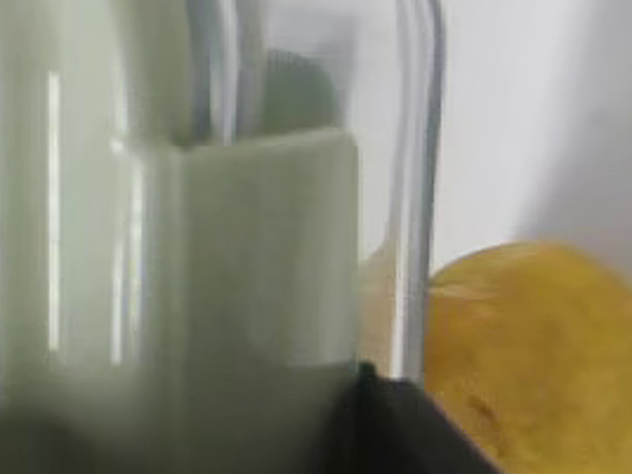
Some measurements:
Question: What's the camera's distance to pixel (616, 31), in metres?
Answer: 0.313

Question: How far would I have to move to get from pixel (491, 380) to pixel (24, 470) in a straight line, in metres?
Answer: 0.153

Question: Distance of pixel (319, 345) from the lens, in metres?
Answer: 0.105

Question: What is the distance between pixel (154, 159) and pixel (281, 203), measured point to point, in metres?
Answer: 0.012

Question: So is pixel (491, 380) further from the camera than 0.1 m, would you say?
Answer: yes

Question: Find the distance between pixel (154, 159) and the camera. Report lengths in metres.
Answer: 0.092

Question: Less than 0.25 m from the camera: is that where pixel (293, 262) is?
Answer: yes

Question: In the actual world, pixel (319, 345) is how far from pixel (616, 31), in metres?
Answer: 0.231

